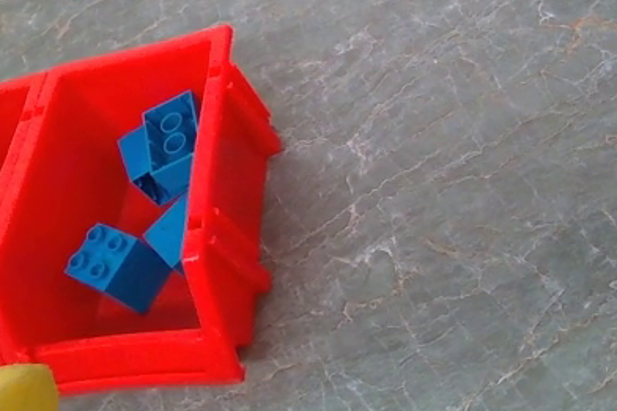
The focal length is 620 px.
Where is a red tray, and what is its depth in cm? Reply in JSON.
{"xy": [30, 139], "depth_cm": 33.3}
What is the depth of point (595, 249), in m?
0.293
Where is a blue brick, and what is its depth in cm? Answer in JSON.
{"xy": [114, 263], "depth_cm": 32.2}
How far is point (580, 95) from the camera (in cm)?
34.1
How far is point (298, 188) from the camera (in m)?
0.364
